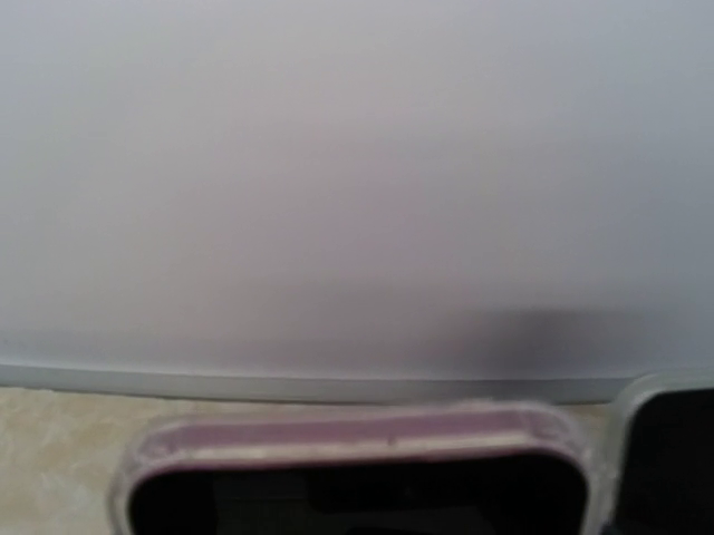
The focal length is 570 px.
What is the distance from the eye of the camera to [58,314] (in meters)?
0.379

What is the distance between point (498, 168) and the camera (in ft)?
0.990

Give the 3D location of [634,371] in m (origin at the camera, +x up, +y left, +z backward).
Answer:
(-0.077, -0.210, -0.395)

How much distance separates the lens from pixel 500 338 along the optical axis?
37.7 centimetres

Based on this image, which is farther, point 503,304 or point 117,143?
point 503,304

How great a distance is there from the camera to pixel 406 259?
34.0cm

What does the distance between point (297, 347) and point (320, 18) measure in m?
0.218

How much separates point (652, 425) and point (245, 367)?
29.7cm

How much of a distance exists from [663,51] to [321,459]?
279 mm

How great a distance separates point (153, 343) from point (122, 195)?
4.76 inches

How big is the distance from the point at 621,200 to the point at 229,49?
23.1 cm

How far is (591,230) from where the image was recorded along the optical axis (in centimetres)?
32.3

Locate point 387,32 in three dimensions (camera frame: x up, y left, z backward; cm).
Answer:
(11.3, -1.7, -26.0)

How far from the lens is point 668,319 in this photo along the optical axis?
0.364m

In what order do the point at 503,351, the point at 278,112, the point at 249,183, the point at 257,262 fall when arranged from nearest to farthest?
the point at 278,112, the point at 249,183, the point at 257,262, the point at 503,351

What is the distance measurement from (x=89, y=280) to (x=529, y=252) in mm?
283

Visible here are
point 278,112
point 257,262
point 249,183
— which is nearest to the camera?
point 278,112

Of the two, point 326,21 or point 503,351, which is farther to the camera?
point 503,351

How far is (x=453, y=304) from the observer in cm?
36.0

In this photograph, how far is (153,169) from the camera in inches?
12.17

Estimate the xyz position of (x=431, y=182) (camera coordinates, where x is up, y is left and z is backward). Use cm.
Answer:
(4.7, -4.4, -30.8)

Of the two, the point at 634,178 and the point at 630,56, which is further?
the point at 634,178

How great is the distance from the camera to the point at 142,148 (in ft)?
0.988
